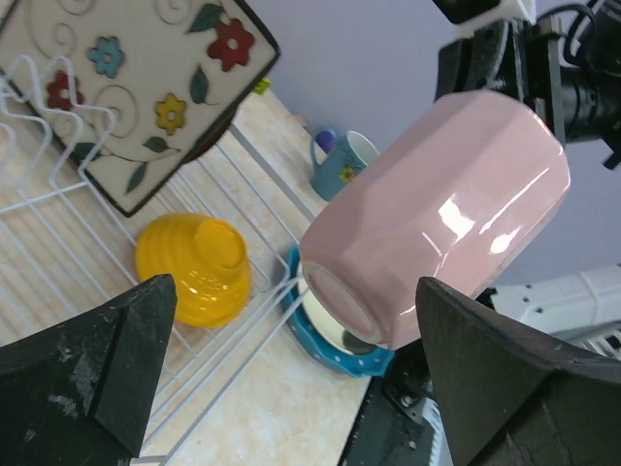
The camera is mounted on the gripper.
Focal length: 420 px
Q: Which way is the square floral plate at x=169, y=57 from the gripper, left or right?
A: Left
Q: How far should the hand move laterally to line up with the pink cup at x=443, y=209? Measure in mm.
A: Right by 58 millimetres
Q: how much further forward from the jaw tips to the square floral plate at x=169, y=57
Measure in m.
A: 0.261 metres
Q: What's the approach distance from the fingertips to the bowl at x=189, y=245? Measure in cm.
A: 15.4 centimetres
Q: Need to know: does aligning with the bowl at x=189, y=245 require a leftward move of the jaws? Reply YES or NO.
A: YES
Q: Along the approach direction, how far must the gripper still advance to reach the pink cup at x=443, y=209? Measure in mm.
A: 30 millimetres
